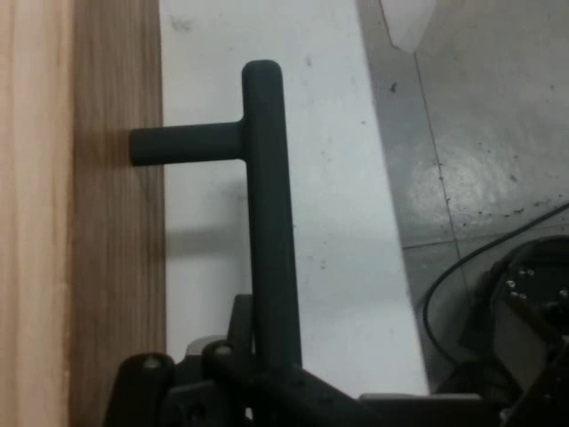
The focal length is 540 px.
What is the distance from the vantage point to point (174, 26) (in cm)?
28.5

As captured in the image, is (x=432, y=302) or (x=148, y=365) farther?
(x=432, y=302)

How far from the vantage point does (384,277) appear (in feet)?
0.82

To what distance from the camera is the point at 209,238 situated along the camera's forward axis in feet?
0.85

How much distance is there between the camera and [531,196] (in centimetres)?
84.3

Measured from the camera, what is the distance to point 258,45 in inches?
11.06

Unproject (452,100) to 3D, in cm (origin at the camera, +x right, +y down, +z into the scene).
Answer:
(27.1, -18.3, 87.9)

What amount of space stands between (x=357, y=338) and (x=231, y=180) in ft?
0.32

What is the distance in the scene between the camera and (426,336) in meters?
0.79

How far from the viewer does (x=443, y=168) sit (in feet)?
2.80

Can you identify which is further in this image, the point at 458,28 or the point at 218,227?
the point at 458,28

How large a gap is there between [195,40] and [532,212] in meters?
0.70

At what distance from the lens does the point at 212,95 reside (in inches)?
10.86

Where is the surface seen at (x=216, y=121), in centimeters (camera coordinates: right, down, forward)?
(-3.5, -4.6, 27.2)

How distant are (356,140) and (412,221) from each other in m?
0.59

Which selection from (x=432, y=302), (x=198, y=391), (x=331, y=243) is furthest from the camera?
(x=432, y=302)

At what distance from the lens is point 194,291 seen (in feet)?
0.83

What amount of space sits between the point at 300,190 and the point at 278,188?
104 mm

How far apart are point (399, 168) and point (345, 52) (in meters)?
0.59

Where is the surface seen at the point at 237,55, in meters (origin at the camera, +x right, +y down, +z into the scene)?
(-0.025, -0.082, 0.280)

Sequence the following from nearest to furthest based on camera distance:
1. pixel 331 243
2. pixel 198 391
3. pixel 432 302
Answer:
pixel 198 391, pixel 331 243, pixel 432 302

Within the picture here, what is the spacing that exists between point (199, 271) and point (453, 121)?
2.334ft
